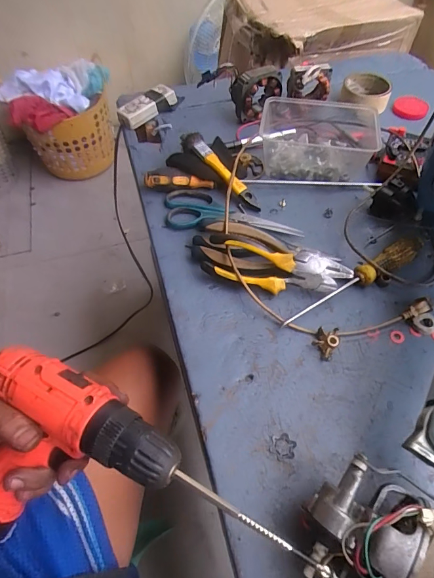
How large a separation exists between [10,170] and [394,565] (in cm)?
188.3

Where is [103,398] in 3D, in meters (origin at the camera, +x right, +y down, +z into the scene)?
(-0.091, 0.088, 0.302)

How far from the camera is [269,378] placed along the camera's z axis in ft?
1.332

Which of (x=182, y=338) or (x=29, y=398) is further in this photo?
(x=182, y=338)

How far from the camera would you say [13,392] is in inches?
12.13

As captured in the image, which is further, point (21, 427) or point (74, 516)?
point (74, 516)

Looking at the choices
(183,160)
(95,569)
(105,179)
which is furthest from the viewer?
(105,179)

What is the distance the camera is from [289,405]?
38.8 cm

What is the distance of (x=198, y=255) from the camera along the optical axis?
0.483m

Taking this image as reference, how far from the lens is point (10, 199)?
1.621 meters

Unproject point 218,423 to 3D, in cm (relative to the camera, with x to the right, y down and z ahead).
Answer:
(0.2, 13.5, 37.7)

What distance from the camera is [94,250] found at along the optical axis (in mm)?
1446

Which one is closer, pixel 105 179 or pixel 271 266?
pixel 271 266

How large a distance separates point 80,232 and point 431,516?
150.0 cm

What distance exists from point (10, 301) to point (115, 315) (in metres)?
0.402

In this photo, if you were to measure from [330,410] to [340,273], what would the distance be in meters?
0.169

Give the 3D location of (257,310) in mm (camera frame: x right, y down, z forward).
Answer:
(49, 26, 450)

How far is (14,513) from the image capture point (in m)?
0.345

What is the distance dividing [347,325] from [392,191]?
0.213 m

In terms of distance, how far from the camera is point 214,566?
843mm

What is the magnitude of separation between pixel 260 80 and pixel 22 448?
0.616 m

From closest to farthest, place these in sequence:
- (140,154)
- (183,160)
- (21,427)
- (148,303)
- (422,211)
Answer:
(21,427), (422,211), (183,160), (140,154), (148,303)

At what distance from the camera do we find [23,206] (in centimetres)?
161.2
